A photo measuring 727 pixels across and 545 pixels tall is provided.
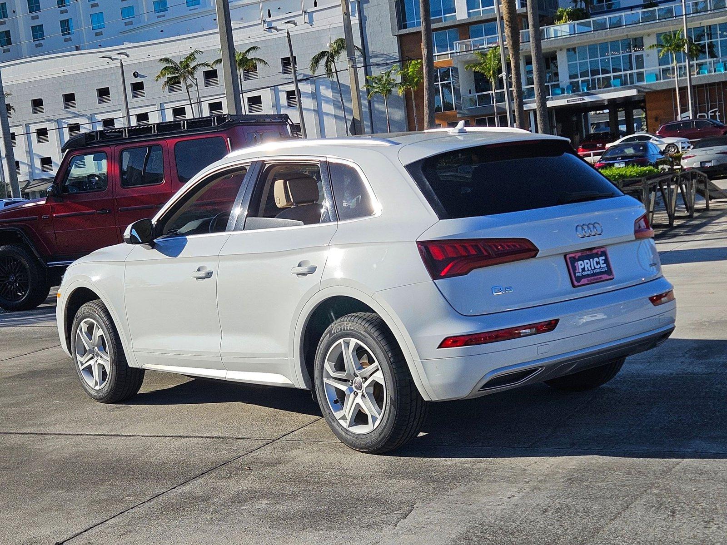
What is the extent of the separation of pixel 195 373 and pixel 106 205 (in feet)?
22.1

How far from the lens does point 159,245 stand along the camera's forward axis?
637 cm

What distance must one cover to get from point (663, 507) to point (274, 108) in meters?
71.5

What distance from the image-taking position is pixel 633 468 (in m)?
4.43

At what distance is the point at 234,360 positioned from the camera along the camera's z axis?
19.1 ft

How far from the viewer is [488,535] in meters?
3.81

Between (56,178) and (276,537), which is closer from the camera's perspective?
(276,537)

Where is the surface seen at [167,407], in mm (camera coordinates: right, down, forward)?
(-1444, 998, 6809)

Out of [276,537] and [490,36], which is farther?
[490,36]

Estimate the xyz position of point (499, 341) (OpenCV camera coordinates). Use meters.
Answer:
(0.67, 0.34, 4.54)

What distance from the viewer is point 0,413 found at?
7000mm

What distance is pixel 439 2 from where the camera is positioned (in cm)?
6588

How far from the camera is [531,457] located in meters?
4.79

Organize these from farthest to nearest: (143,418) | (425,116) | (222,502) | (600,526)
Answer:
(425,116) > (143,418) > (222,502) > (600,526)

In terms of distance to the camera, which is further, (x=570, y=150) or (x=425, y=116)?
(x=425, y=116)

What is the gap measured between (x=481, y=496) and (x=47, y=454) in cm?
290

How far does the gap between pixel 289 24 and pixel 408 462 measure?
237ft

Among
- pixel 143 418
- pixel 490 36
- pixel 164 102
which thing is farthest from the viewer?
pixel 164 102

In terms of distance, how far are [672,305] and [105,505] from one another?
325 cm

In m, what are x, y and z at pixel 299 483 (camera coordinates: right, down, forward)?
(-0.33, 1.09, 4.75)

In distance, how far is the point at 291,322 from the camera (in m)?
5.35

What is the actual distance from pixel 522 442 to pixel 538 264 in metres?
1.05

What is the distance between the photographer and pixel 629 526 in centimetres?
374
